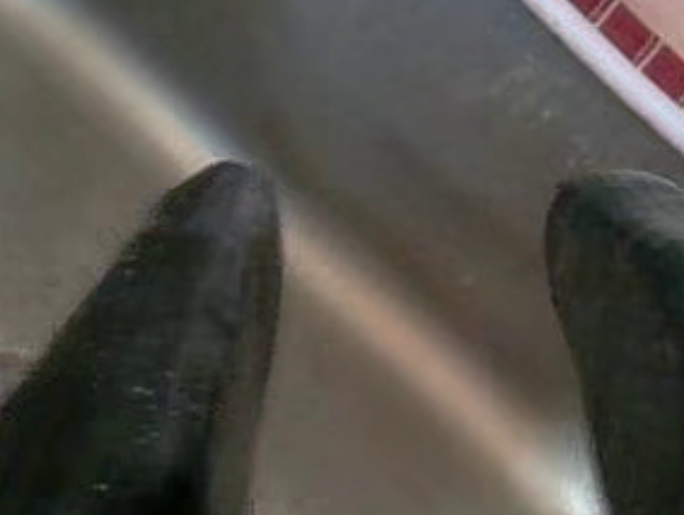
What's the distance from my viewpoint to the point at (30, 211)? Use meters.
0.327m.
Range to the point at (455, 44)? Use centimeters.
30.6cm.
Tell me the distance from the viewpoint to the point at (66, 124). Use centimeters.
34.9cm.
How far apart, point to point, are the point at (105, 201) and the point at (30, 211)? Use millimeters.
28mm.
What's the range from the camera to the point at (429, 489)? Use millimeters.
360mm.
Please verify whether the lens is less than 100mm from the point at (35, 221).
No.
